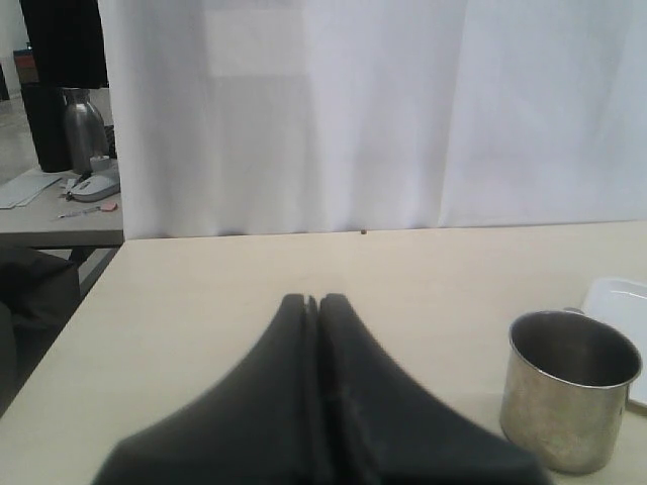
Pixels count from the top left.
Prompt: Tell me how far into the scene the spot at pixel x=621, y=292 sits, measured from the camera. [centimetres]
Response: 53.9 cm.

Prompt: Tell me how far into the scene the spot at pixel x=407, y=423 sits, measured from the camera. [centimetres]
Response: 6.3 cm.

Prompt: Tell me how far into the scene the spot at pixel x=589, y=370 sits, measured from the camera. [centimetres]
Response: 36.2 cm.

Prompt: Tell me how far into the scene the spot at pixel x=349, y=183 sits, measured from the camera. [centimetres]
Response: 65.4 cm.

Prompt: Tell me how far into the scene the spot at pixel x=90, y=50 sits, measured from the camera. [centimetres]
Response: 78.4 cm.

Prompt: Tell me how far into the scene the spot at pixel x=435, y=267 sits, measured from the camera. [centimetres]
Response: 59.3 cm.

